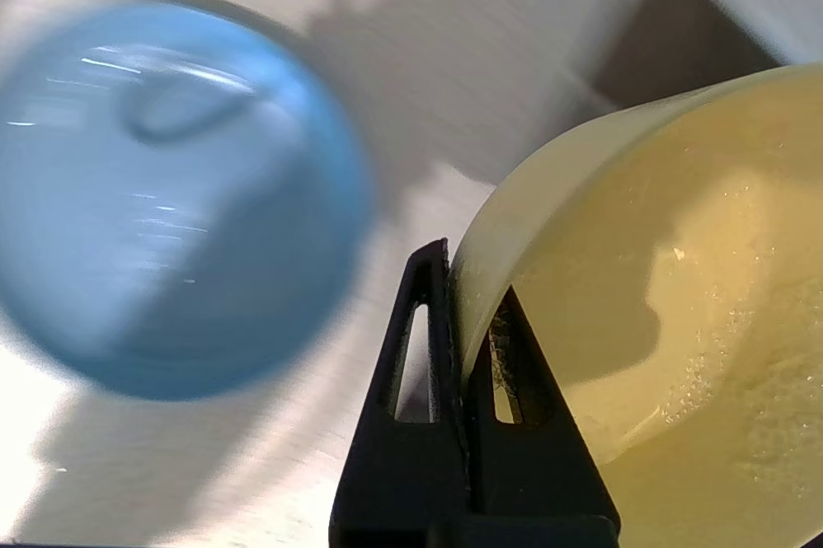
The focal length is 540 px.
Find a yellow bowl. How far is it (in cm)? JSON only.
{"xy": [732, 311], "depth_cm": 16.1}
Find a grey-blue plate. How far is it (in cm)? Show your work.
Location: (164, 195)
Opposite edges: (67, 366), (261, 36)
Size in pixels = √((261 - 67)² + (366 - 36)²) = 383 px
Real size ≈ 20.4 cm
Distance = focal length × real size / size in pixels = 540 × 20.4 / 383 = 28.8 cm
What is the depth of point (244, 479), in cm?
33.9
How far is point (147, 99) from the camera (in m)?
0.27
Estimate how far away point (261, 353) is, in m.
0.32
